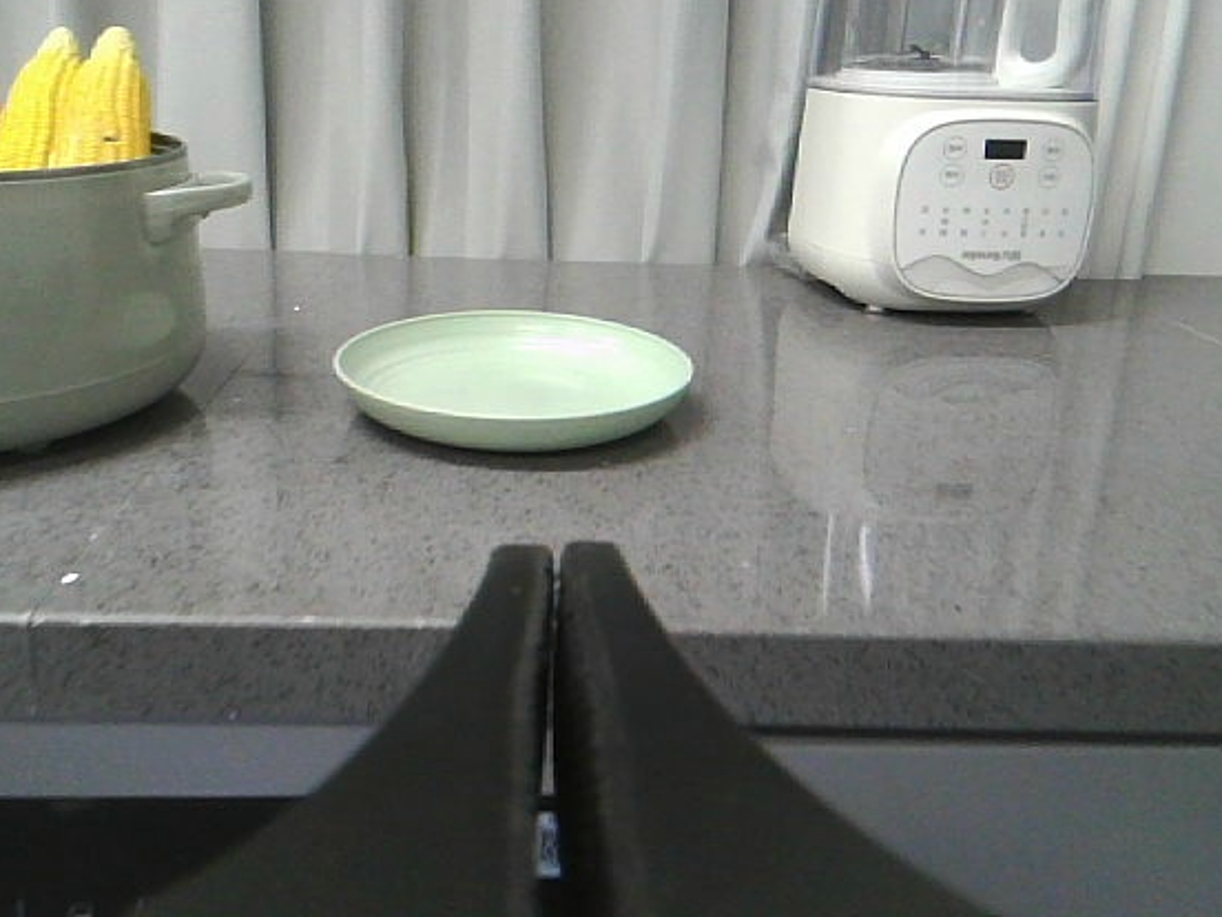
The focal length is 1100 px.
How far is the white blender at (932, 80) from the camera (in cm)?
81.8
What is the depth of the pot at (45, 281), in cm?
50.0
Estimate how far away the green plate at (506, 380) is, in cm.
59.6
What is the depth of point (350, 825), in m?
0.067
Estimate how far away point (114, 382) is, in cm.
52.0
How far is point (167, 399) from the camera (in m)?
0.606
